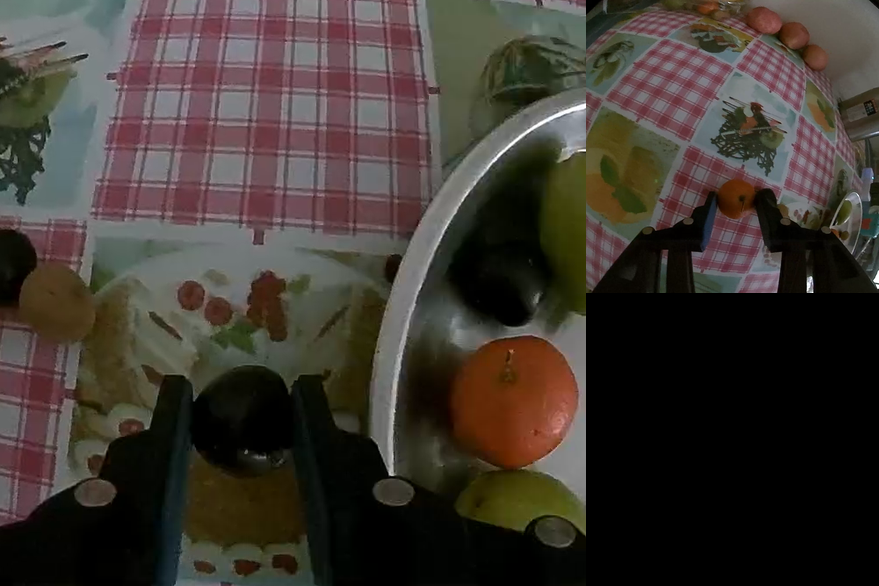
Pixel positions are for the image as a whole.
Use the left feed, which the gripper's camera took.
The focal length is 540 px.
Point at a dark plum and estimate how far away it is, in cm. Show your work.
Position in the image: (242, 423)
Endpoints: (242, 366), (242, 471)
Size in the image = 471 - 366 = 105 px
Real size ~ 2.4 cm
Depth = focal length * real size / size in the image = 540 * 2.4 / 105 = 12.3 cm
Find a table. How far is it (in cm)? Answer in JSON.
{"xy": [264, 72], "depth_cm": 20.1}
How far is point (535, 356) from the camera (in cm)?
13.4
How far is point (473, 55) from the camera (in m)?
0.197
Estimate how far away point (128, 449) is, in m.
0.093
